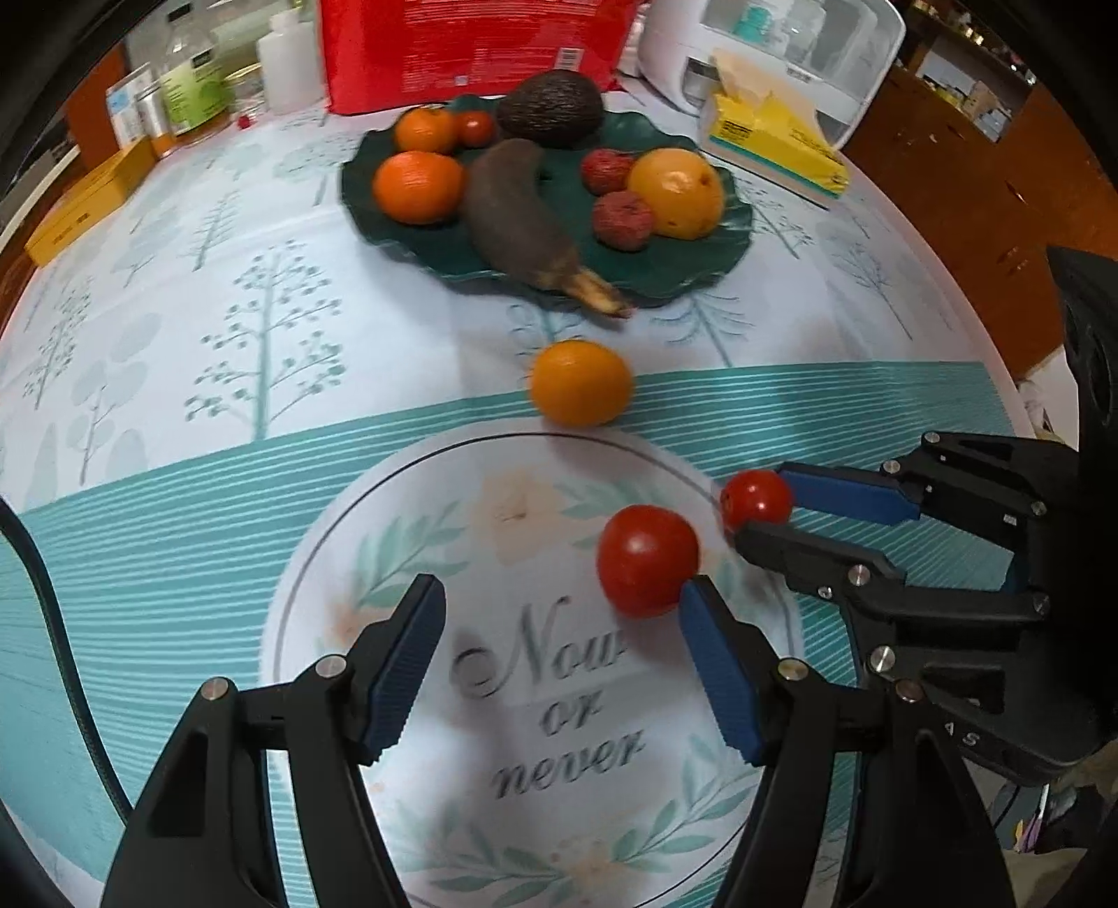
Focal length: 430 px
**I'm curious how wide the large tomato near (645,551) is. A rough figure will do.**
3 cm.

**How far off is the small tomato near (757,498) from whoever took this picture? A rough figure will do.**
13 cm.

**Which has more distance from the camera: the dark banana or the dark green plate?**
The dark green plate.

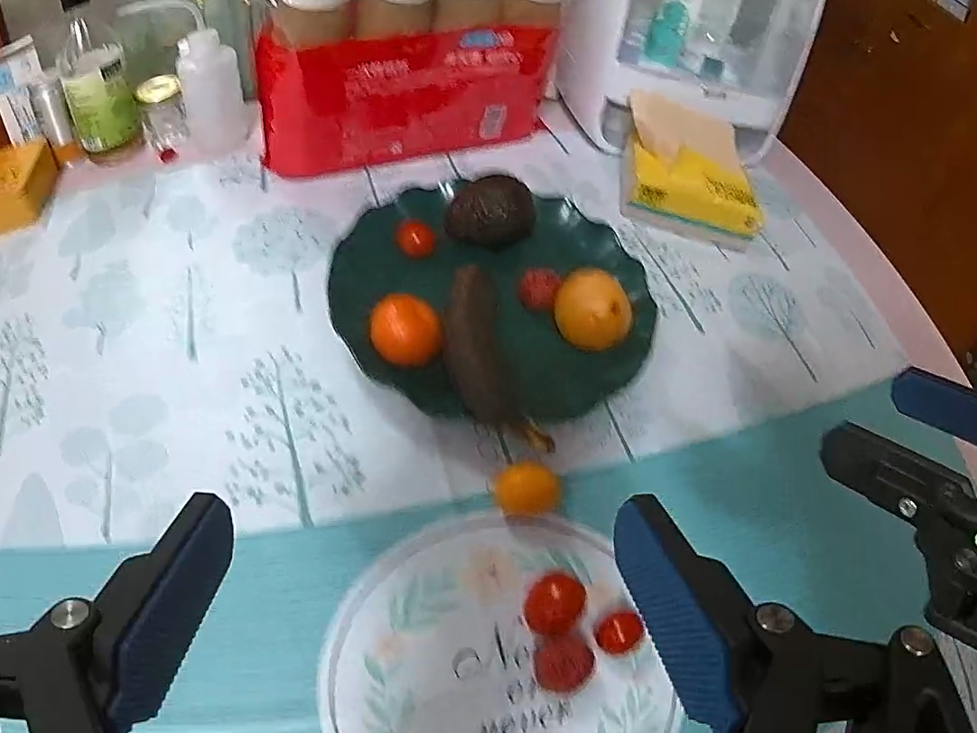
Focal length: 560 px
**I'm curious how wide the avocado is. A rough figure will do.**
7 cm.

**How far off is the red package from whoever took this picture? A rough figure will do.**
45 cm.

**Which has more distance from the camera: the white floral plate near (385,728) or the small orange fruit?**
The small orange fruit.

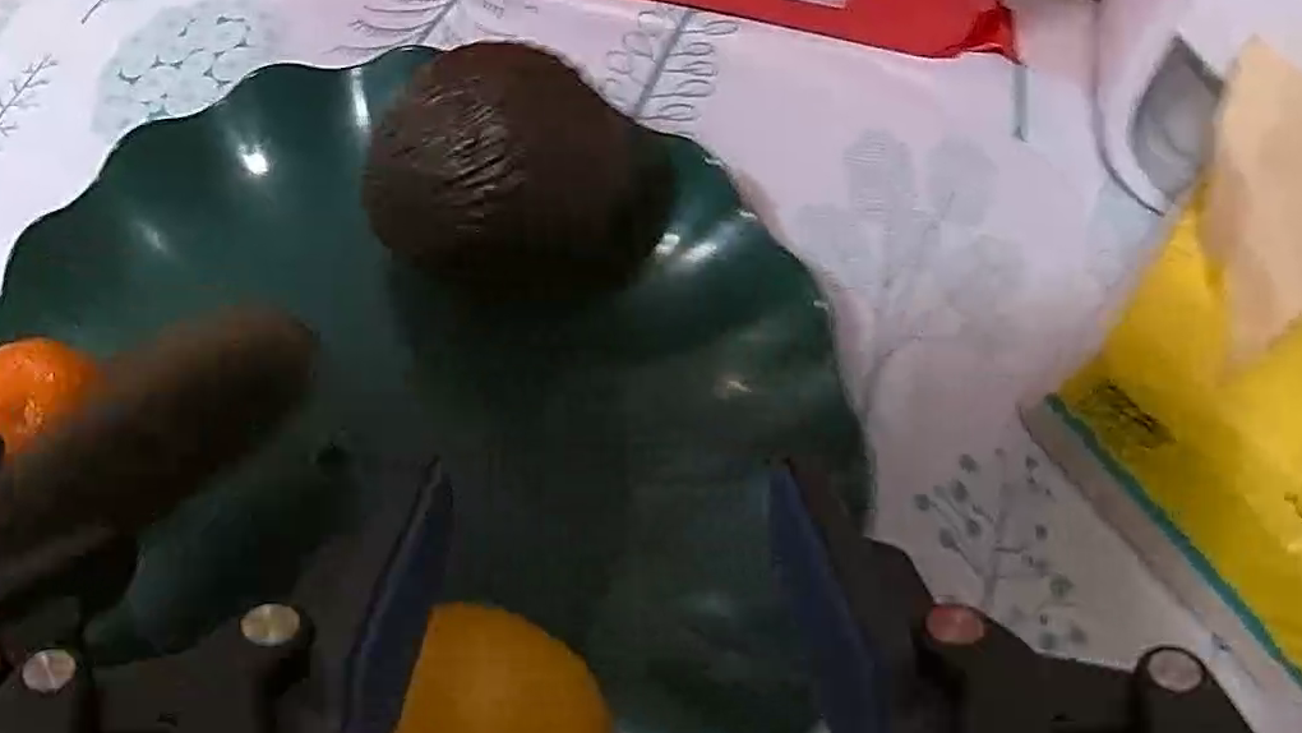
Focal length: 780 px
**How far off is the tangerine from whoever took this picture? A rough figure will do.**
15 cm.

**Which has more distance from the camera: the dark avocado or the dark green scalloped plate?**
The dark green scalloped plate.

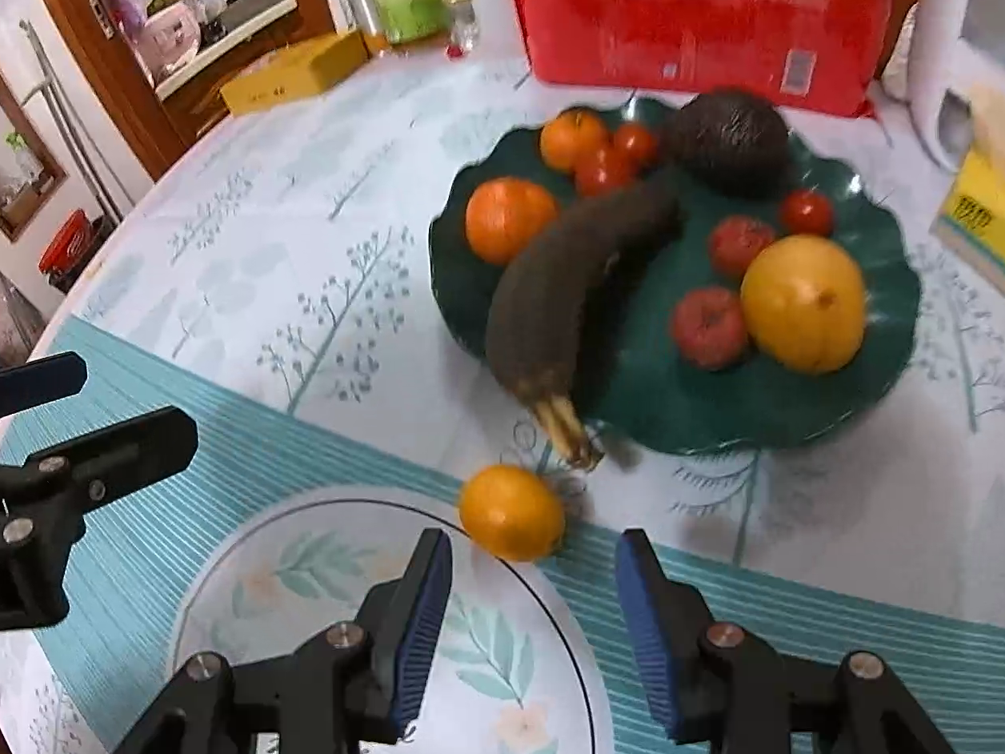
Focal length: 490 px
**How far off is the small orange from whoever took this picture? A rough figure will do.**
15 cm.

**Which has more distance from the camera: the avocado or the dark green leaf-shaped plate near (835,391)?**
The avocado.

